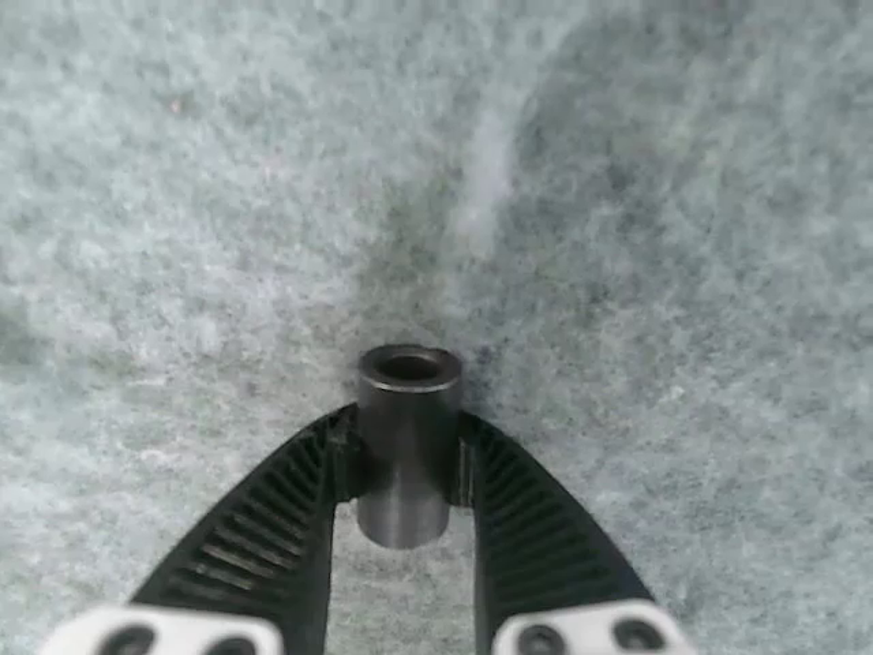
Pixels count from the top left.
The dark sleeve has a width of 2 cm.
The span of the dark sleeve along its longest direction is 4 cm.
The distance between the camera and the dark sleeve comes out to 11 cm.
